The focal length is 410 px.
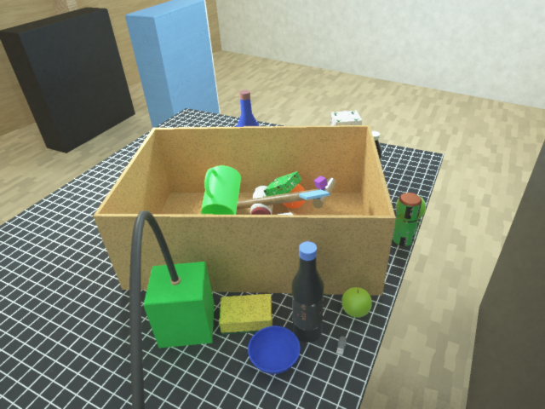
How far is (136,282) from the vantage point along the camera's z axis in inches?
19.93

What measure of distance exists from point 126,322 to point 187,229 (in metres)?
0.254

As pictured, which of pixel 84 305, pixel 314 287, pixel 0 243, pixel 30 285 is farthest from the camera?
pixel 0 243

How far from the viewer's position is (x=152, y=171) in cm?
111.9

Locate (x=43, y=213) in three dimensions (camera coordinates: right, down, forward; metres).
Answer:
(-0.684, 0.027, 1.213)

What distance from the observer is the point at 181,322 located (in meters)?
0.777

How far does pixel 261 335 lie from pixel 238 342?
0.053 metres

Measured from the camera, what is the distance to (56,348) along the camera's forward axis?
0.833 meters

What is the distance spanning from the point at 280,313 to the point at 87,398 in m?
0.398

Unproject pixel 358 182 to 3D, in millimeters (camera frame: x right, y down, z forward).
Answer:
(252, -64, 1193)

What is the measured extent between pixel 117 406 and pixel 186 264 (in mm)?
278

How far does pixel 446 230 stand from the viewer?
207.3cm

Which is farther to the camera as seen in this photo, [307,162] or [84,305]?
[307,162]

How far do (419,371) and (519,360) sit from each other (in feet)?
2.228

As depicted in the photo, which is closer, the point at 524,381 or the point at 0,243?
the point at 524,381

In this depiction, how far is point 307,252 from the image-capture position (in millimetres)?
690

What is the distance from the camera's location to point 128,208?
966 mm

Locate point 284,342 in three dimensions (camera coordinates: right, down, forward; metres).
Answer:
(0.025, 0.274, 0.807)

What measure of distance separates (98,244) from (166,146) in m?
0.329

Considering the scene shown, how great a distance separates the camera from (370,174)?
1.024m

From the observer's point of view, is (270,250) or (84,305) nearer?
(270,250)

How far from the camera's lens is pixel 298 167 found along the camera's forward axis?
1.176m

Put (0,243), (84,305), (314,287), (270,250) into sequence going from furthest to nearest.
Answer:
(0,243), (84,305), (270,250), (314,287)
